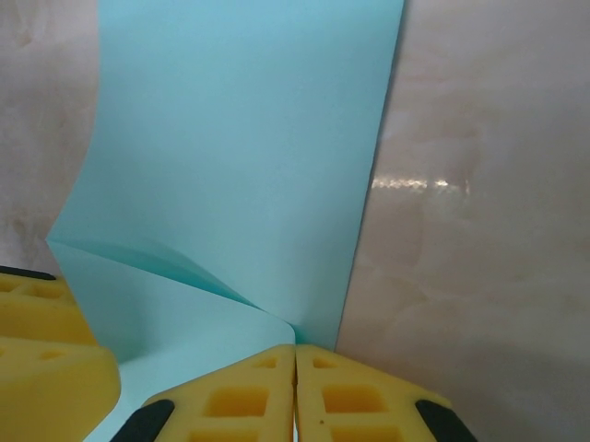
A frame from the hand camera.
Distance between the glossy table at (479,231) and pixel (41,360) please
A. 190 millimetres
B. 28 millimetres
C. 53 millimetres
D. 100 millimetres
D

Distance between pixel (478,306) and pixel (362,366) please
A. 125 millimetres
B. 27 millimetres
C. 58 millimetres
B

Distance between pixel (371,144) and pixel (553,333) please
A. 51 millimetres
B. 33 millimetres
A

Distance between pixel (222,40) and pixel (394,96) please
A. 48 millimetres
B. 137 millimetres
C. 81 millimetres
A

